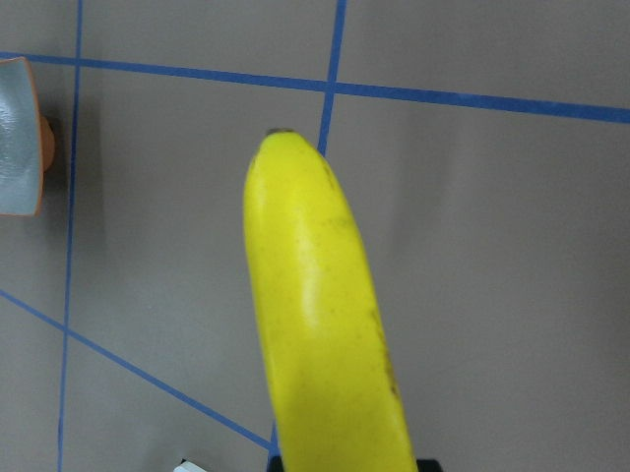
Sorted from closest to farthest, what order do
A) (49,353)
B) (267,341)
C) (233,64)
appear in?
1. (267,341)
2. (233,64)
3. (49,353)

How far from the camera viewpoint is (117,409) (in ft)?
2.17

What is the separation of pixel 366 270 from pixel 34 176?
0.61 metres

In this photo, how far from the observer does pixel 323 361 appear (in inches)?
5.05

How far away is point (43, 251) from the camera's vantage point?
71.6 centimetres

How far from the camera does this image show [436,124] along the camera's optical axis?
0.39 meters

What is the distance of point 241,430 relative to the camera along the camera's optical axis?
1.777 ft

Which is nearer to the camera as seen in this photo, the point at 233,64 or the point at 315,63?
the point at 315,63

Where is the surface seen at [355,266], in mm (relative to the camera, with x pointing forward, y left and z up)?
(143, -13, -10)

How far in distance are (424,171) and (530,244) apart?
104 mm

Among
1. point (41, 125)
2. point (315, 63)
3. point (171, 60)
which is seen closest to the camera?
point (315, 63)

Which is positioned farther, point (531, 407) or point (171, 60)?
point (171, 60)

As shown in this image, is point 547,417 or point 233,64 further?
point 233,64

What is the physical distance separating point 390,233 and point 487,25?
0.19 m

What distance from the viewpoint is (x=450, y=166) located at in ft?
1.26

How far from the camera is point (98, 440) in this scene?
2.283ft

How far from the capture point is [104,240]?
634 mm

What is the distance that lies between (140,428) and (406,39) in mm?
602

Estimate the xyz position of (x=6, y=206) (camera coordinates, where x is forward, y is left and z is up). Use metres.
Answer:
(0.635, 0.433, 0.039)

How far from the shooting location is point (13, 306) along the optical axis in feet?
2.56

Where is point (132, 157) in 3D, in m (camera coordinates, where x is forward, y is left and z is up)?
(0.588, 0.237, 0.099)

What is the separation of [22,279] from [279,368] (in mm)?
789

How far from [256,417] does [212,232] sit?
0.725 ft
